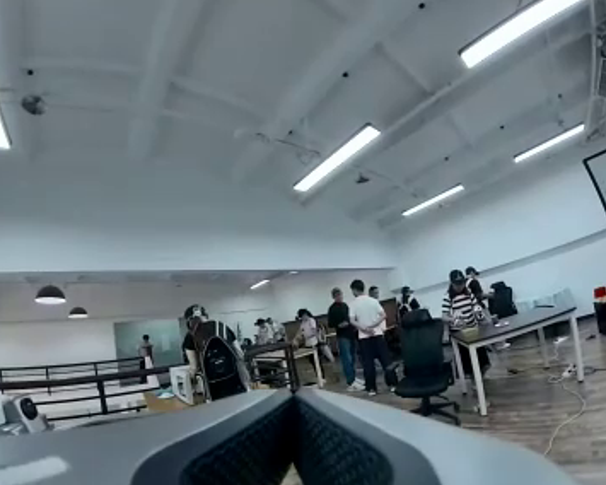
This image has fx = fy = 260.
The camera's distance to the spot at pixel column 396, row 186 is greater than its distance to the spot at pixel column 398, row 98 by 6 ft.
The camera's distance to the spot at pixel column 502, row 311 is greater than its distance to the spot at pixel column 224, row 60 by 5 ft.
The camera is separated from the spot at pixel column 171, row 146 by 10 ft.
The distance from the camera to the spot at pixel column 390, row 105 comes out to 10 ft.
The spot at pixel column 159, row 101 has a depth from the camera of 8 ft.
